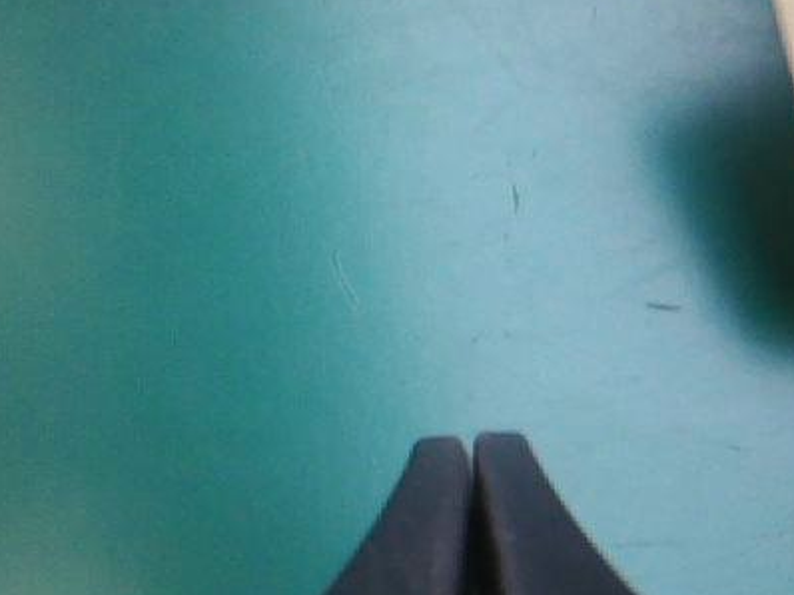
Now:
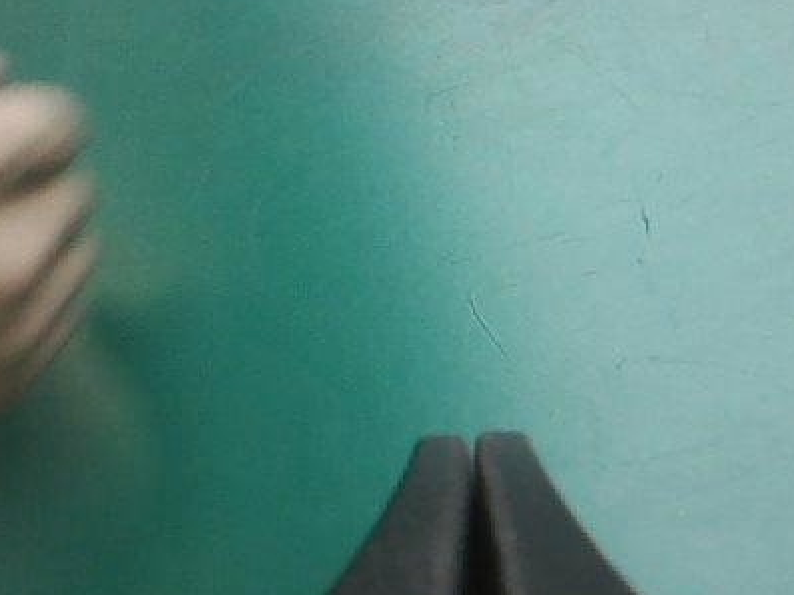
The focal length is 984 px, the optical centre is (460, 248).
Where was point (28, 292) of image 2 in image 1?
moved
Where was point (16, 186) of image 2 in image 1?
moved
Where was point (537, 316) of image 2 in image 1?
[403, 284]
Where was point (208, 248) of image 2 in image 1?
[68, 182]
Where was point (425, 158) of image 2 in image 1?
[304, 109]
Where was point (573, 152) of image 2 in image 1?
[453, 119]
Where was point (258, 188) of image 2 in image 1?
[125, 123]
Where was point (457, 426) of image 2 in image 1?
[315, 388]
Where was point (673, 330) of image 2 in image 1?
[530, 308]
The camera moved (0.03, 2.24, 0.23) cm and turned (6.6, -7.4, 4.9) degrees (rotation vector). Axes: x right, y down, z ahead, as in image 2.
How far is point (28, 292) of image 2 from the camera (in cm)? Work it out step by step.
Match in image 1: it moved, so can't triangulate
Estimated depth: about 21.8 cm
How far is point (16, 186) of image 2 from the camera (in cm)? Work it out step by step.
Match in image 1: it moved, so can't triangulate
Estimated depth: about 21.7 cm
